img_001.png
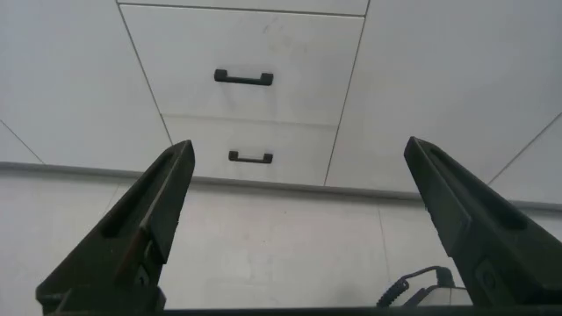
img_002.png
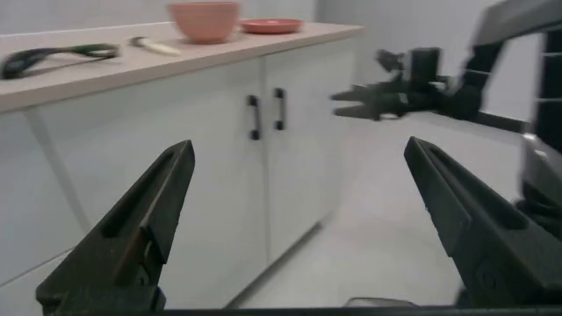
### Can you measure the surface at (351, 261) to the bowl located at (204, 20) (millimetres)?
915 millimeters.

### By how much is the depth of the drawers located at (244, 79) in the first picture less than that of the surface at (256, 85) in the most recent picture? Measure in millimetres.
98 millimeters.

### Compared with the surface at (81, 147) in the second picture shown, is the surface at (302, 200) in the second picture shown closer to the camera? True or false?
False.

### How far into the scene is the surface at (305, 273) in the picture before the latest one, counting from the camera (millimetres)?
710 millimeters.

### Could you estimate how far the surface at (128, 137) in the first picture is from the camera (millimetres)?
643 millimeters.

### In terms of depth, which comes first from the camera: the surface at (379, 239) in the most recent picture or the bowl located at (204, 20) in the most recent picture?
The bowl located at (204, 20) in the most recent picture.

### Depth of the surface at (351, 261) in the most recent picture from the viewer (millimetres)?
1060 millimeters.

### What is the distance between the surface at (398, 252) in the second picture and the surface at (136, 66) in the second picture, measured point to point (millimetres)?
1076 millimeters.

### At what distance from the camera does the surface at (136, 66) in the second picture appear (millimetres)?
404 millimeters.

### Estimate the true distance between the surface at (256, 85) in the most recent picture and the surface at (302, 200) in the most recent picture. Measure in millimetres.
440 millimeters.

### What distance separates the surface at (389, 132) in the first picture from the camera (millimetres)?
581 millimeters.

